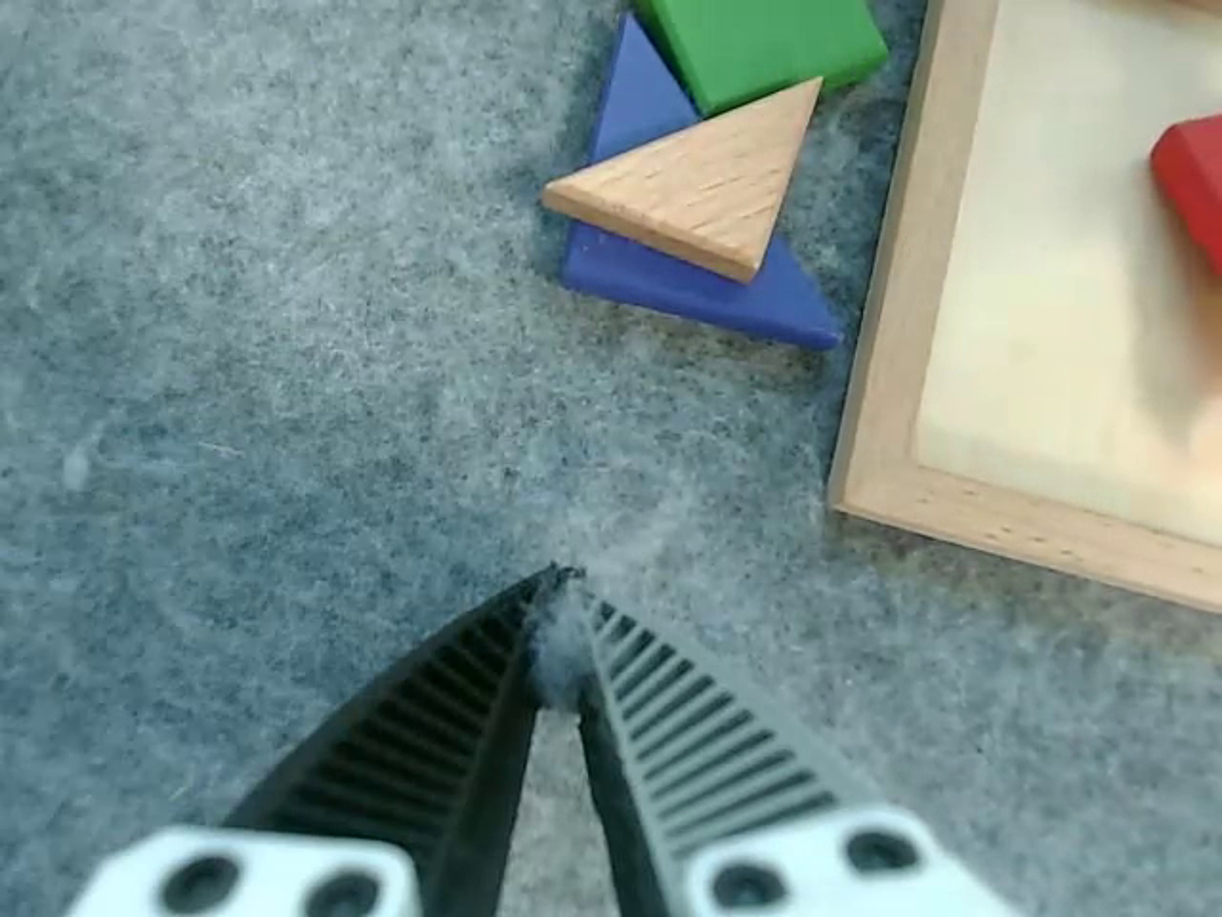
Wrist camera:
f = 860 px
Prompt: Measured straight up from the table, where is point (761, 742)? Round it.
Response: 5 cm

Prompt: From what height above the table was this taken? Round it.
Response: 14 cm

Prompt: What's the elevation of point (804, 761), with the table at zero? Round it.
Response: 5 cm

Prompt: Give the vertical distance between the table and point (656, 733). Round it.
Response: 5 cm

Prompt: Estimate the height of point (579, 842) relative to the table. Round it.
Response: 0 cm

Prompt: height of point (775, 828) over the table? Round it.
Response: 6 cm

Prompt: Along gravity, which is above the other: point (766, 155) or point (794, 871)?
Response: point (794, 871)

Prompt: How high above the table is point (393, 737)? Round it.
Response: 4 cm

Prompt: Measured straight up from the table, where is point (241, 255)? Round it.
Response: 0 cm

